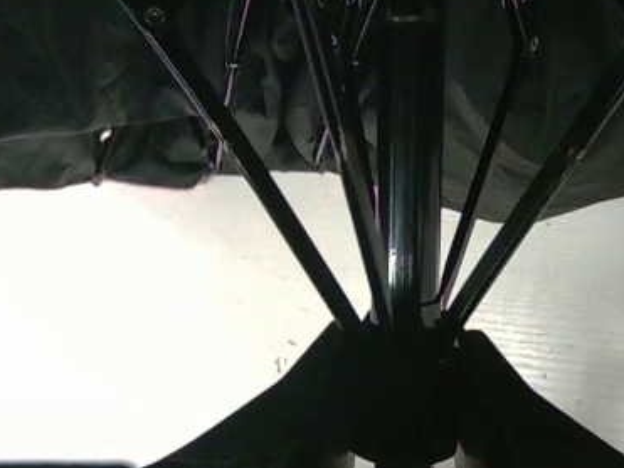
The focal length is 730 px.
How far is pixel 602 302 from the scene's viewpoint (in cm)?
33.4

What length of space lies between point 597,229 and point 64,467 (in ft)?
1.09

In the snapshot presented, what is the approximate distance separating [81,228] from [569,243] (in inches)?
11.83

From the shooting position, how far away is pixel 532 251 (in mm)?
349

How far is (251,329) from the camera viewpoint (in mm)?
428

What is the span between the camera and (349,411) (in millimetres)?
121

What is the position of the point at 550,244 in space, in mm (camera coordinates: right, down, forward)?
(117, 5, 344)

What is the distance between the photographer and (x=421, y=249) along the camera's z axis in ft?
0.39

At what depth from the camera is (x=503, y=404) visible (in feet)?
0.31

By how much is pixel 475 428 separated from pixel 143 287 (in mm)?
383

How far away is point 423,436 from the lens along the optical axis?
0.397 feet

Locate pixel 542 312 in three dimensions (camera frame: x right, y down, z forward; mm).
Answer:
(114, 39, 348)

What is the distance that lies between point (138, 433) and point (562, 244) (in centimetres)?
28.8

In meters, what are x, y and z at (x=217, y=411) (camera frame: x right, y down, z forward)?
(-0.054, 0.105, 0.443)

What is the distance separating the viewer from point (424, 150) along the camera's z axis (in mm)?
116

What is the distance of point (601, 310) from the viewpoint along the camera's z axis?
335 millimetres
